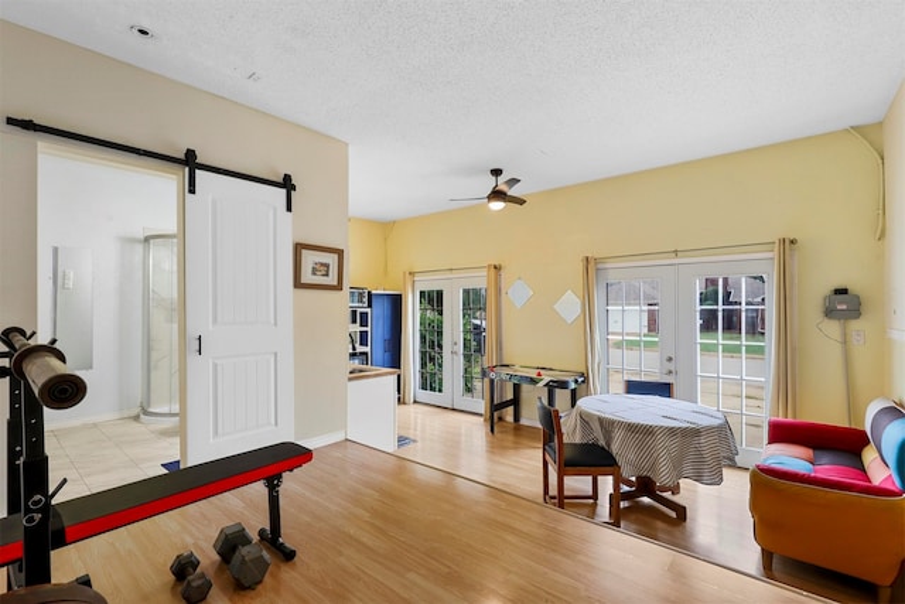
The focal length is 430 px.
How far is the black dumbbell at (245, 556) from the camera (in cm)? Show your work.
Edge pixels: (224, 526), (260, 583)
True size ≈ 26.3 cm
Size in the image = √((260 - 224)² + (583 - 526)²) = 67 px
Depth = focal length · true size / size in the image = 430 · 26.3 / 67 = 168.8 cm
